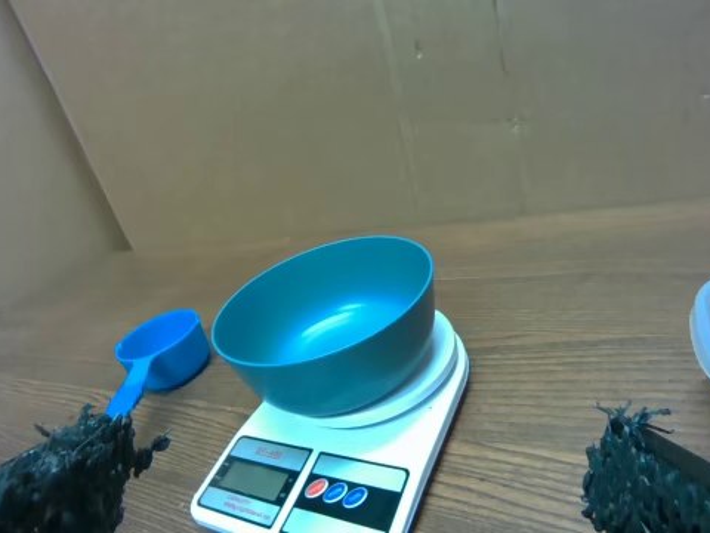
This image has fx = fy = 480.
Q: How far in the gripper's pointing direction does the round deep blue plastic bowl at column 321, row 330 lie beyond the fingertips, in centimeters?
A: 28 centimeters
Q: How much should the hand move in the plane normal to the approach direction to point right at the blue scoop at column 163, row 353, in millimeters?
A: left: 200 millimeters and down: 197 millimeters
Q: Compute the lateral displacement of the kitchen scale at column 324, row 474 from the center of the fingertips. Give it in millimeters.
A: left: 29 millimeters
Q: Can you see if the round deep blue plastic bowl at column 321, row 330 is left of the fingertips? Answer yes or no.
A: yes
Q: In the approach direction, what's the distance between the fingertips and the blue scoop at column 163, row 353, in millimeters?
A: 310 millimeters
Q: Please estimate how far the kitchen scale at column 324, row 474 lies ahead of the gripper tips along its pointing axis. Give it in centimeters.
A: 15 centimeters
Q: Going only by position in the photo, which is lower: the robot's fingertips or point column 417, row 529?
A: point column 417, row 529
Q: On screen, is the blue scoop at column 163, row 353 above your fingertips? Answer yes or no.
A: yes
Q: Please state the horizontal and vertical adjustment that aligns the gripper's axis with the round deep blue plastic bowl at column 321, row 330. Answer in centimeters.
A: left: 4 centimeters and down: 15 centimeters
